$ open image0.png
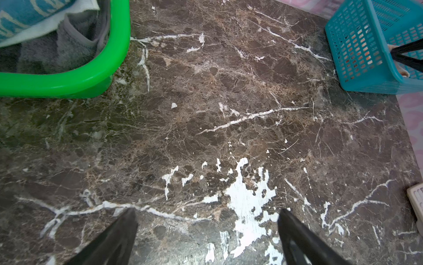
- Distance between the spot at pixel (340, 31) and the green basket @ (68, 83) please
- 22.3 inches.
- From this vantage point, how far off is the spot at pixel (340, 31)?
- 15.1 inches.
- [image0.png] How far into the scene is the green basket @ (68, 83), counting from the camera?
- 4.6 inches.
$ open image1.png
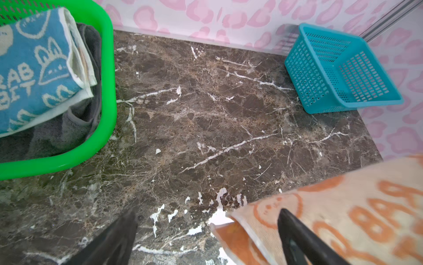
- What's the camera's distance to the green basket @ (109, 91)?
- 7.8 inches.
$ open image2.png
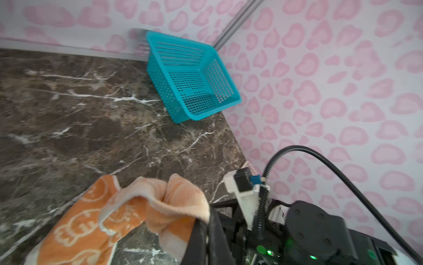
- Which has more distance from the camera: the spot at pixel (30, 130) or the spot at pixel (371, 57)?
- The spot at pixel (371, 57).
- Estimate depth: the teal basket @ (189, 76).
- 24.7 inches.
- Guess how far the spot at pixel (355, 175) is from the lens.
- 20.9 inches.
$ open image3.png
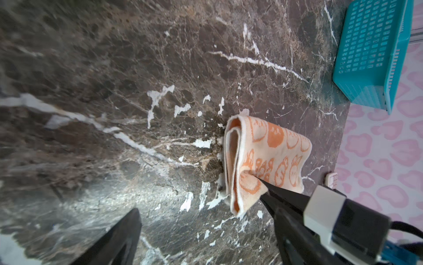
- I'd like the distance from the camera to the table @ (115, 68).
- 4.6 inches.
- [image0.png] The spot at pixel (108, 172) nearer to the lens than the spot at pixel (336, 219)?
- Yes.
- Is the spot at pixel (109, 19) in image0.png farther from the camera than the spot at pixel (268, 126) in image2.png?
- No.
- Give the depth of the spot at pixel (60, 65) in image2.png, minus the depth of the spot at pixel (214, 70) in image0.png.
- 1.8 inches.
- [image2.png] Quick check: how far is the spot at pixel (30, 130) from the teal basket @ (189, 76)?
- 19.4 inches.
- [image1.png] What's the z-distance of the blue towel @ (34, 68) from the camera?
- 8.0 inches.
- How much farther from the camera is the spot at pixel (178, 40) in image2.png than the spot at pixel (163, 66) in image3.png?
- 13.4 inches.
